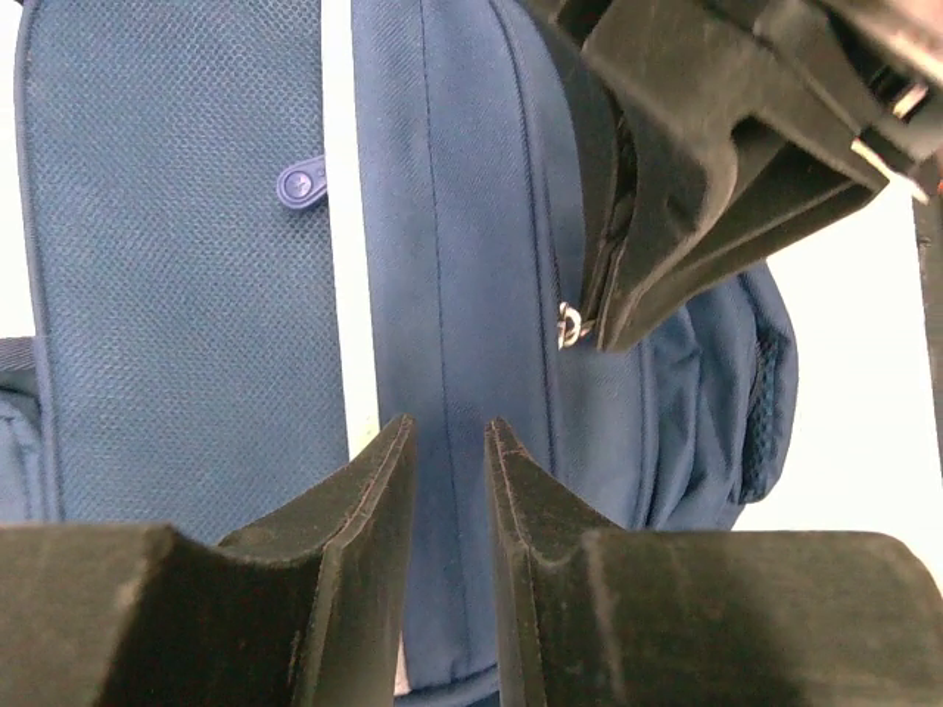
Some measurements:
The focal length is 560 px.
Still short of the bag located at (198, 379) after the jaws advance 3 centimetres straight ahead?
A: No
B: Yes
A: No
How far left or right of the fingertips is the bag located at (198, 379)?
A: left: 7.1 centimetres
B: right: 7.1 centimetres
A: left: 7.1 centimetres
